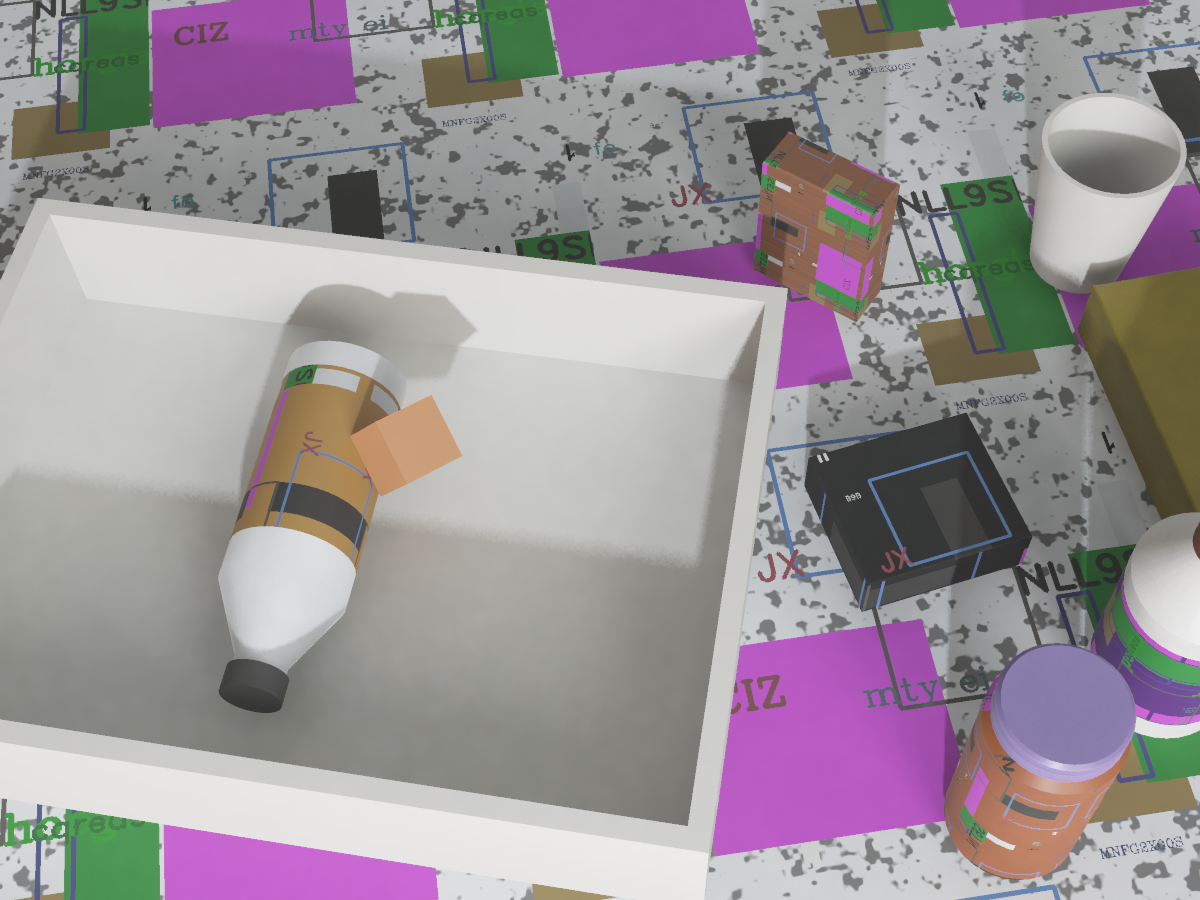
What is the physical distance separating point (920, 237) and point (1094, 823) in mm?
354

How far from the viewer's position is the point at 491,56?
1.069m

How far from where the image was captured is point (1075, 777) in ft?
2.223

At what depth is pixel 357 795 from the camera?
727mm

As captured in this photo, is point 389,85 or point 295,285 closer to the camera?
point 295,285

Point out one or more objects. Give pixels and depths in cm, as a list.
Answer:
- bottle (302, 517): 81.4 cm
- jar (1039, 760): 67.4 cm

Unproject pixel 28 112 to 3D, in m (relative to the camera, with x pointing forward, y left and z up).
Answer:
(1.050, 0.350, 0.207)

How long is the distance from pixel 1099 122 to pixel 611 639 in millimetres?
387

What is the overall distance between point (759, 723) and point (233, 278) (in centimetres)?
36.9

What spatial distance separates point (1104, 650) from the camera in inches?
31.46

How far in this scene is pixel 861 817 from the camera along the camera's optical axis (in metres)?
0.796

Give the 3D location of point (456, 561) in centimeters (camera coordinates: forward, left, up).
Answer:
(87.0, 7.3, -5.7)

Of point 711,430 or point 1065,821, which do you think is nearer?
point 1065,821

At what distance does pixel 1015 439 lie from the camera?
90.7 cm

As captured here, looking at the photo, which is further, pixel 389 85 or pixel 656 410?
pixel 389 85

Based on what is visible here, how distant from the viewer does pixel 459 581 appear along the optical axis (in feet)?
2.835

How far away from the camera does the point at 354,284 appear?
2.995 feet
